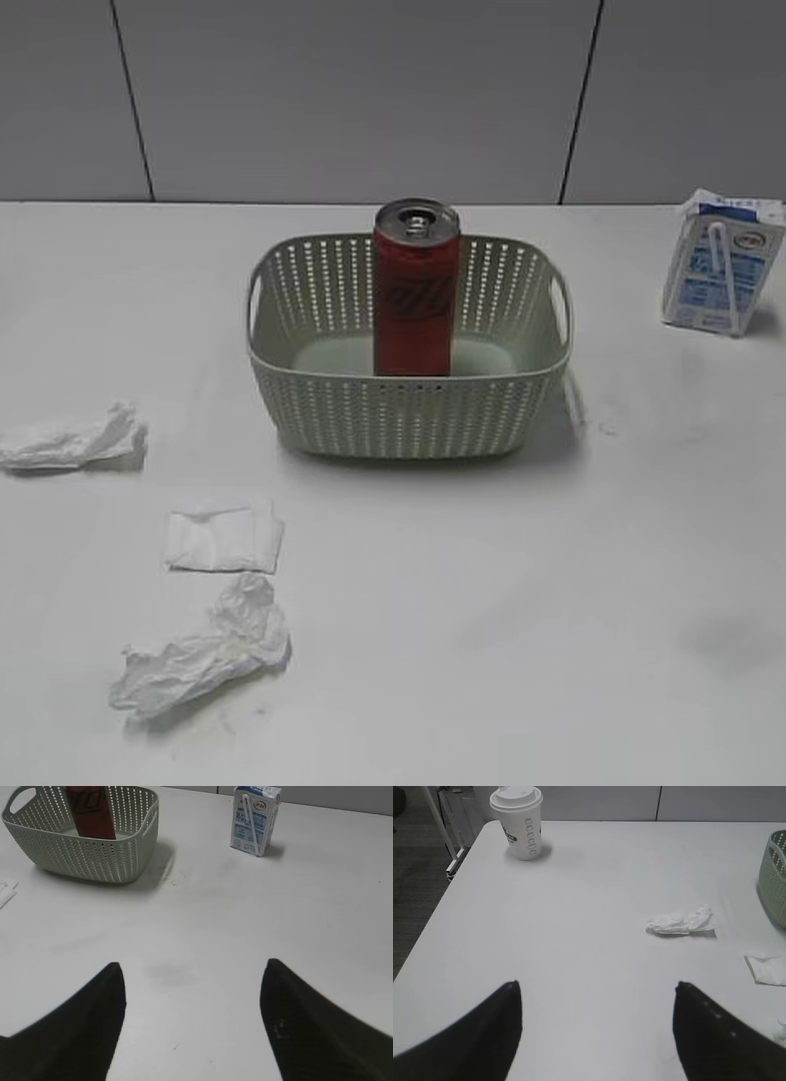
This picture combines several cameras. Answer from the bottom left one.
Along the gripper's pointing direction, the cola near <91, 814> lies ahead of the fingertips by 34.3cm.
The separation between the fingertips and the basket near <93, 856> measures 32.7cm.
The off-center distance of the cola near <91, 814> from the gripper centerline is 13.5cm left.
